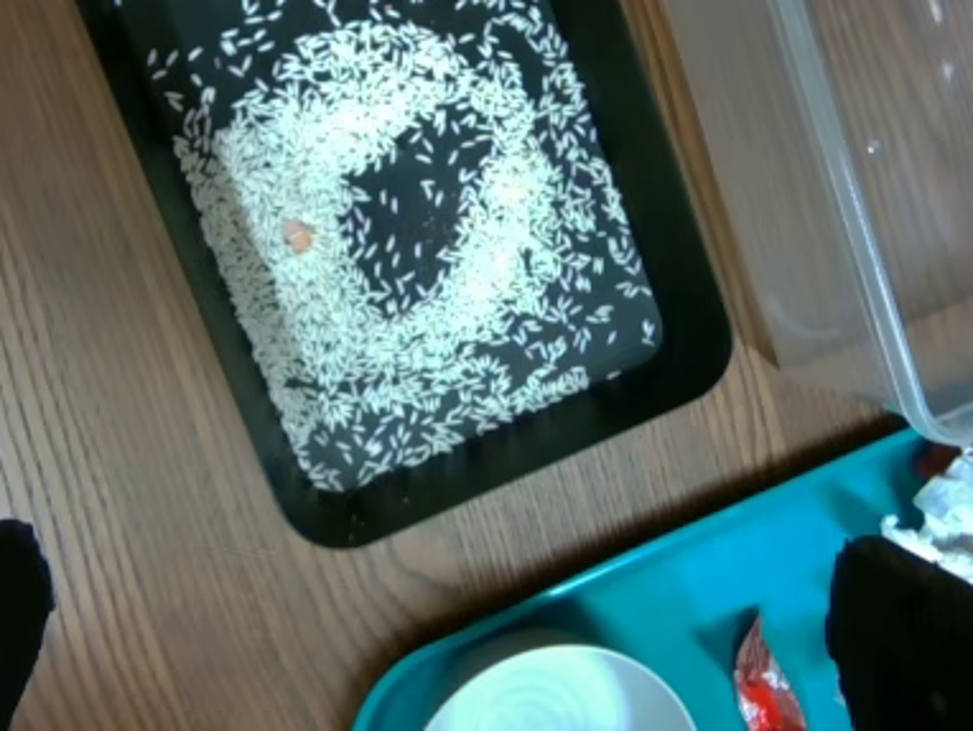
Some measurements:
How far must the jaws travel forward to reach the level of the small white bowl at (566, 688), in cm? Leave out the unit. 17.0
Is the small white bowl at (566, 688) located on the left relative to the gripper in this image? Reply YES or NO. NO
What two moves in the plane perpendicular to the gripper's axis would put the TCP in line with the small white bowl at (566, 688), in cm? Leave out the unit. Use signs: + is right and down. (5.5, 24.4)
